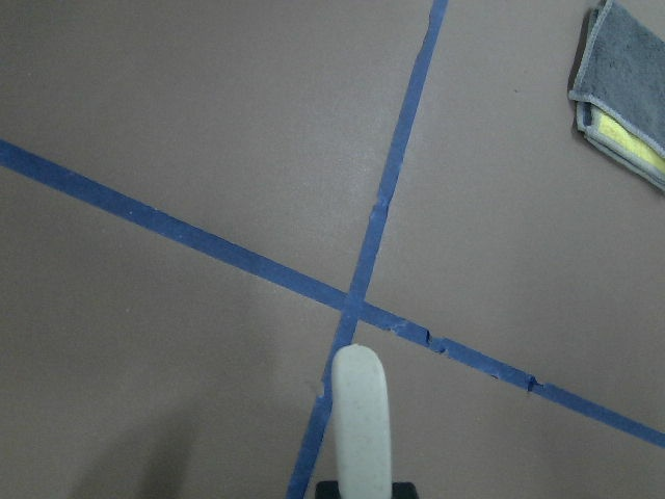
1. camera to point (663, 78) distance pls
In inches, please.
15.3
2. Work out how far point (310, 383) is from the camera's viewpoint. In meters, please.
0.227
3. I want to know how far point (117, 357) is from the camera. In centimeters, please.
19.6
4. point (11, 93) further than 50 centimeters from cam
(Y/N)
N
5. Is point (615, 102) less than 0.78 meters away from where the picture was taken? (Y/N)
Y
